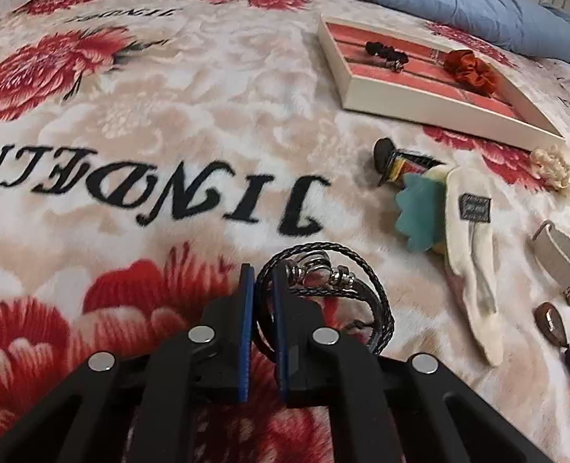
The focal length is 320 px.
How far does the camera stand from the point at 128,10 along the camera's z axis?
447 millimetres

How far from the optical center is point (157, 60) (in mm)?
299

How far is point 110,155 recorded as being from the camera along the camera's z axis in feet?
0.66

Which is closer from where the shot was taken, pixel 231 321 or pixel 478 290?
pixel 231 321

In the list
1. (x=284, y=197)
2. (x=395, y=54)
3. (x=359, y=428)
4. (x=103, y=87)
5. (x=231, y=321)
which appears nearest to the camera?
(x=359, y=428)

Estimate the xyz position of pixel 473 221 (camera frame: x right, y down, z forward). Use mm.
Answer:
(117, -3, 174)

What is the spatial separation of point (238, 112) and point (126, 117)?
95mm

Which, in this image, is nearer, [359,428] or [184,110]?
[359,428]

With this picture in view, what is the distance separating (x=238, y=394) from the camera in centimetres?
6.4

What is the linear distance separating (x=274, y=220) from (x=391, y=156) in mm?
99

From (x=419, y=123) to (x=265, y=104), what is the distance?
156mm

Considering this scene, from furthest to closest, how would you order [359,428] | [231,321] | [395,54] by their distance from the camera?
[395,54], [231,321], [359,428]

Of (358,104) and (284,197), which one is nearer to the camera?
(284,197)

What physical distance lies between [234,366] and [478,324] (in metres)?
0.14

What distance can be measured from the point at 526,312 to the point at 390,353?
0.368 feet

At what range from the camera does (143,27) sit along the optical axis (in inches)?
14.75

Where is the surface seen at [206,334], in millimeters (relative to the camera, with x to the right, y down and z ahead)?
(-19, 26, 75)

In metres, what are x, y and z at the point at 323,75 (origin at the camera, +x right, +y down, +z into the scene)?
(0.044, -0.166, 0.313)

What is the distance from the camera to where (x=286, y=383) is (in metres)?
0.07

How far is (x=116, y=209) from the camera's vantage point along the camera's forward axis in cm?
17.1

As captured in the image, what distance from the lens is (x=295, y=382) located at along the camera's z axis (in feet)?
0.22

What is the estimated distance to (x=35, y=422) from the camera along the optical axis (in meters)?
0.04

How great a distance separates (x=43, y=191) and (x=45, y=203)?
13 millimetres
